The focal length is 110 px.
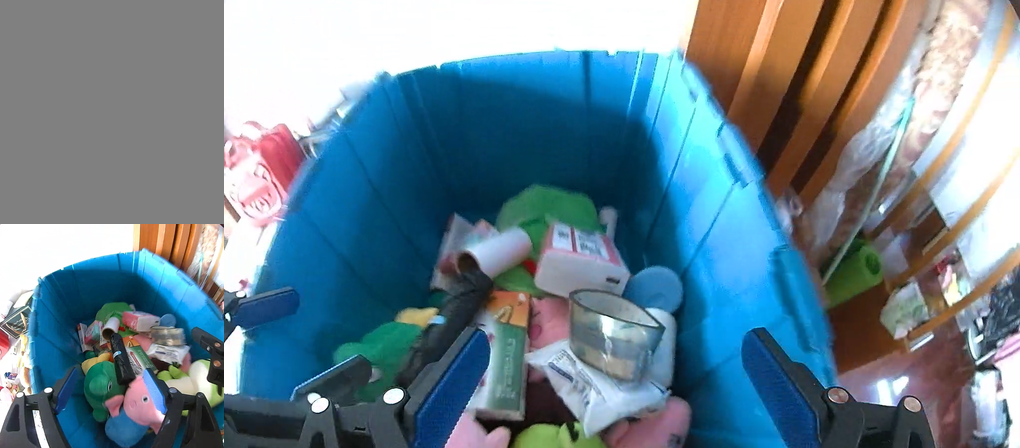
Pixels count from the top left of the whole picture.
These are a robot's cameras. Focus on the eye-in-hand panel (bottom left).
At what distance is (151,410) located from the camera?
0.124 metres

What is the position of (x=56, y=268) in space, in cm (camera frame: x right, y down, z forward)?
(-29.0, -35.9, 42.5)

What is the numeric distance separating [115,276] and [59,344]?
328mm

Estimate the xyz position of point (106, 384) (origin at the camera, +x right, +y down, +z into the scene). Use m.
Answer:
(-0.009, 0.082, 0.167)

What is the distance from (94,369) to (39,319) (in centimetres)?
15.0

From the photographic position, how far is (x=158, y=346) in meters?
0.268

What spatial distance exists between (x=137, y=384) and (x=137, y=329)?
0.549 feet

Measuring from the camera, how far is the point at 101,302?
0.463m

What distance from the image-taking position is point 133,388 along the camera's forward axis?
6.85 inches

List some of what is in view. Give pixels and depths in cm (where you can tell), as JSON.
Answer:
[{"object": "dark green plush", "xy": [99, 384], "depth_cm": 16.4}, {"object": "pink pig plush", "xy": [141, 402], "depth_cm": 14.7}, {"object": "blue container", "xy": [75, 292], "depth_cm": 37.1}, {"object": "small white plush", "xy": [7, 390]}, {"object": "black roll", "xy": [121, 360], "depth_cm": 21.9}]

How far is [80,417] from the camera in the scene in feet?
0.487

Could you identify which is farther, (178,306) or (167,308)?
(167,308)

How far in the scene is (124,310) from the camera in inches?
18.05

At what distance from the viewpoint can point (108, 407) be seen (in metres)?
0.175

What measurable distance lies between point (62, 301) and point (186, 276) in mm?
433

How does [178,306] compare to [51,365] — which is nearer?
[51,365]

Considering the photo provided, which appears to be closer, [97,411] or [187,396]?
[187,396]

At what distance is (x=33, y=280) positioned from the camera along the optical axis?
402mm
